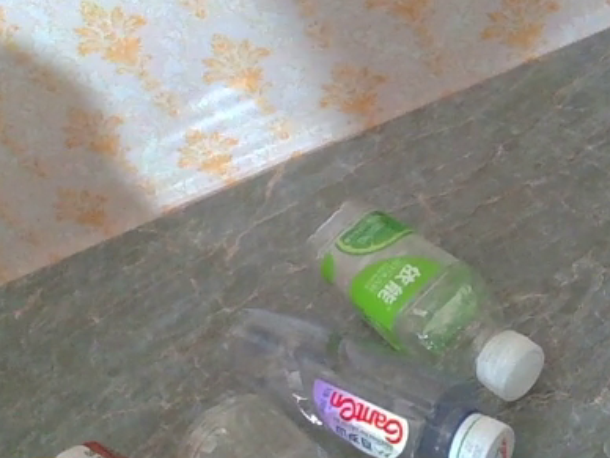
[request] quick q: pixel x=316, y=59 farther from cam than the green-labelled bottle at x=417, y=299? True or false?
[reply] true
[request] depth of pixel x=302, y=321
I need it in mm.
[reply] 360 mm
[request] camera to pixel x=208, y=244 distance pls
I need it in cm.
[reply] 53.9 cm
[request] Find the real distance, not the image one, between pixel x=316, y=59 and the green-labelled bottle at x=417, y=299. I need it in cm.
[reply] 25.2 cm
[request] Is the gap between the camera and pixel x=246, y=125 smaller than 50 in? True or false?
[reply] true
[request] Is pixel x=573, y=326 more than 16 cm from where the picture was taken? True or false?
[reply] true
